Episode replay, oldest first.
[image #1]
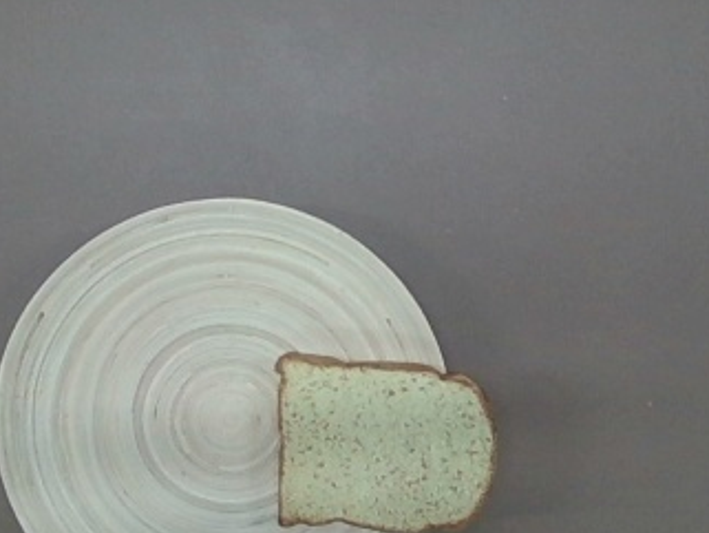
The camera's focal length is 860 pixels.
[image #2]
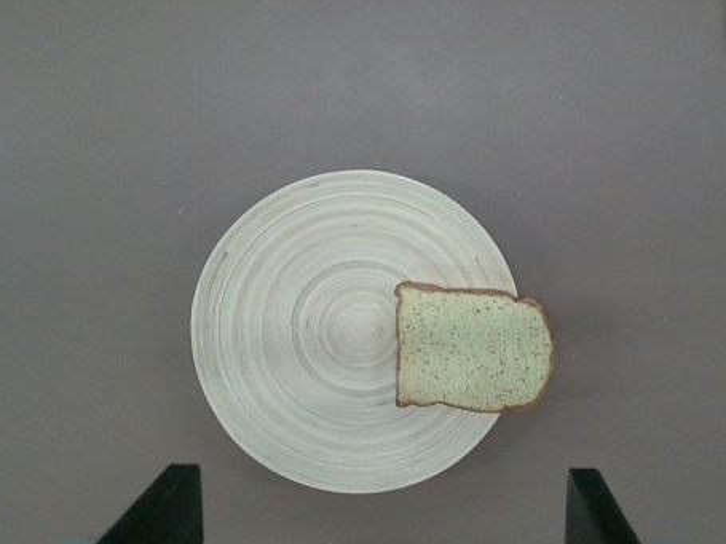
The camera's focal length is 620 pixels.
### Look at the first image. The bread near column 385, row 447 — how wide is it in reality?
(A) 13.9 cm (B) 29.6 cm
A

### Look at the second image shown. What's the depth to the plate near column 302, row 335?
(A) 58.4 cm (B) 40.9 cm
A

